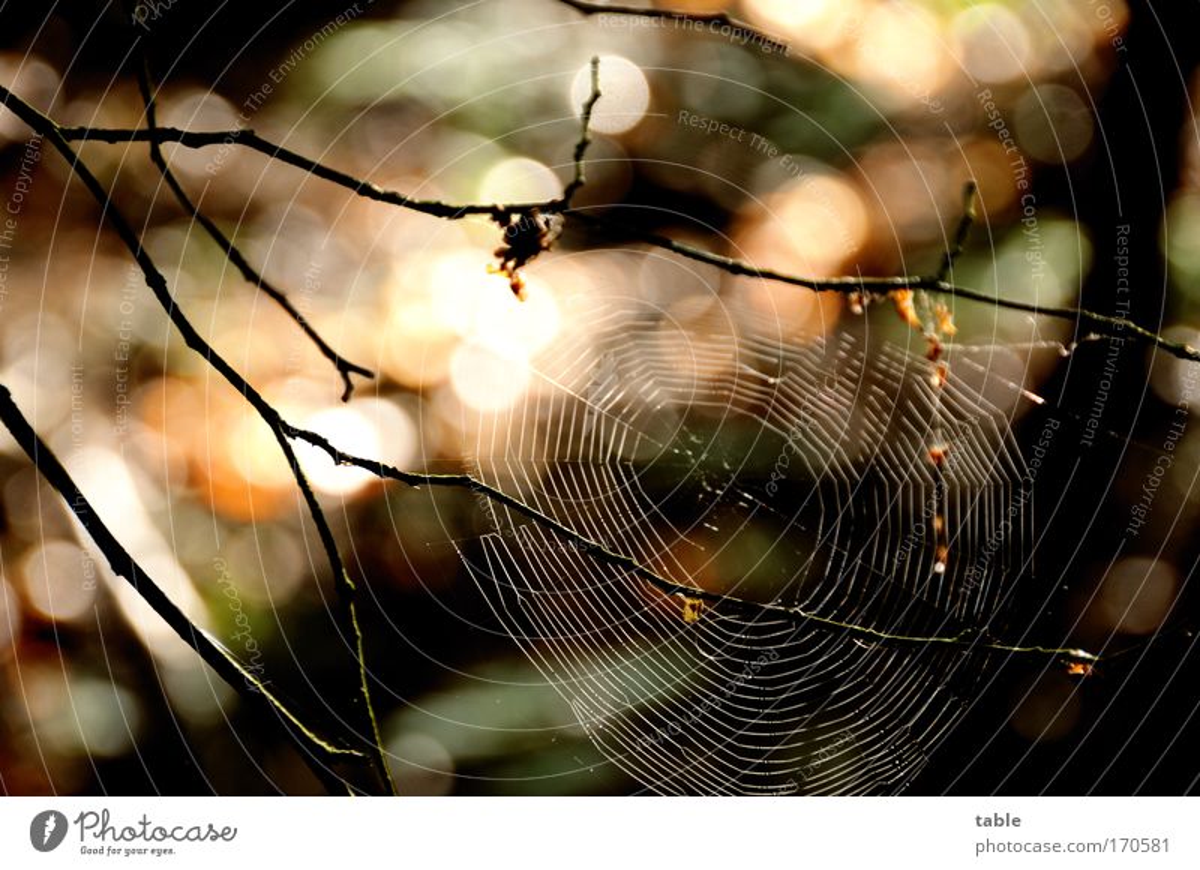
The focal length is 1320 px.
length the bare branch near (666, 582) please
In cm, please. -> 29.0cm
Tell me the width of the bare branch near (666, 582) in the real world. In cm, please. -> 0.4cm
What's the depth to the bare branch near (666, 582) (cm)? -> 46.7cm
